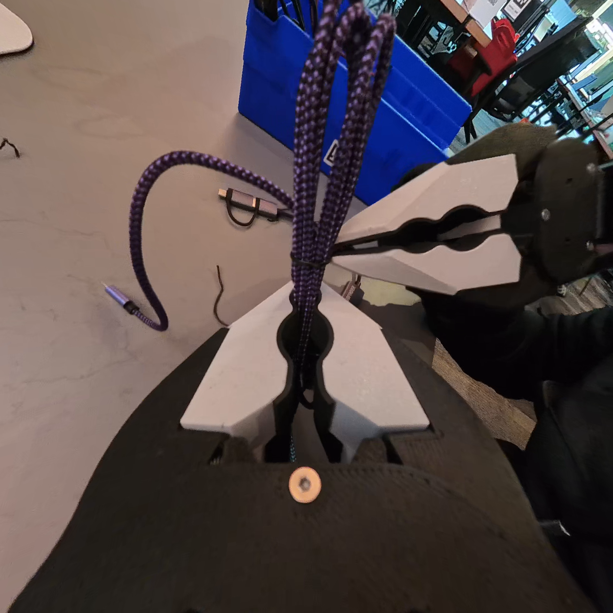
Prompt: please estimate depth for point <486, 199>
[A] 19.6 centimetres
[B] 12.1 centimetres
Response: [B]

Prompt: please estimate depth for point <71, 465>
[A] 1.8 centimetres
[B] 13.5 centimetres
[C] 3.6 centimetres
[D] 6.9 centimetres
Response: [B]

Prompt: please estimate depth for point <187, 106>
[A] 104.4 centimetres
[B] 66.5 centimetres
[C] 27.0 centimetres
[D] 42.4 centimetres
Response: [C]

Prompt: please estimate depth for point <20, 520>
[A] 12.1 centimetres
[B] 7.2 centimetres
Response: [A]

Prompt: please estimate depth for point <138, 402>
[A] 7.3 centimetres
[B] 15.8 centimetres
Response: [B]

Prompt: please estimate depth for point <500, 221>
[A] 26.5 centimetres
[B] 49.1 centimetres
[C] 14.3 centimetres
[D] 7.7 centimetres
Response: [C]

